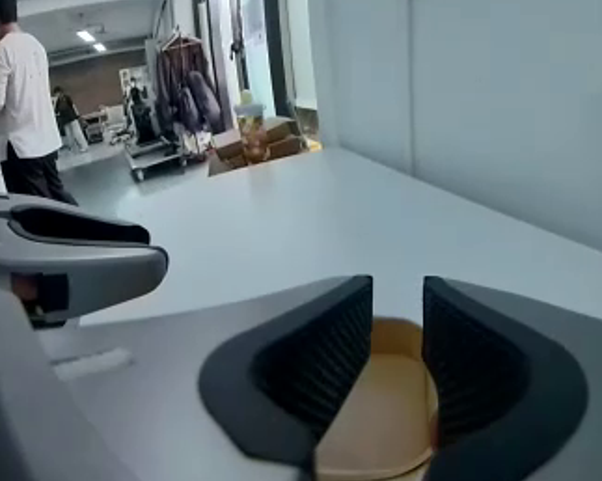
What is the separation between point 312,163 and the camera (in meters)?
0.76

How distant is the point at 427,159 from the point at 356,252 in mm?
309

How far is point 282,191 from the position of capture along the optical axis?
637 millimetres

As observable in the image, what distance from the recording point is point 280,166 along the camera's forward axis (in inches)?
30.15

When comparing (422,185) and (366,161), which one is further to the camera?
(366,161)

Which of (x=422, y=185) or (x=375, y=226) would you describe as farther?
(x=422, y=185)

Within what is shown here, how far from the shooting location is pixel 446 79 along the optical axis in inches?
16.55

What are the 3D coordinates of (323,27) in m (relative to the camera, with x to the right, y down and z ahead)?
(0.025, -0.575, 0.638)

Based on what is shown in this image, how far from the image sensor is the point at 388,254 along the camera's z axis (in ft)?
1.29

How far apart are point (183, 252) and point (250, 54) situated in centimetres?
207.4

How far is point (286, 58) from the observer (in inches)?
60.90

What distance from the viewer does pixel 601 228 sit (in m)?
0.29

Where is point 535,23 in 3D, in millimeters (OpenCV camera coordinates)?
(334, -307, 229)

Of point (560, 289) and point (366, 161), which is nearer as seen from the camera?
point (560, 289)

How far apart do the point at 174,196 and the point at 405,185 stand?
21.37 inches

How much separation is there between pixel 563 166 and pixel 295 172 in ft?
1.96

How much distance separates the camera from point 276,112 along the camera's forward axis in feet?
5.85

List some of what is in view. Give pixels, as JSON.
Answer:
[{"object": "container", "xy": [373, 412]}]
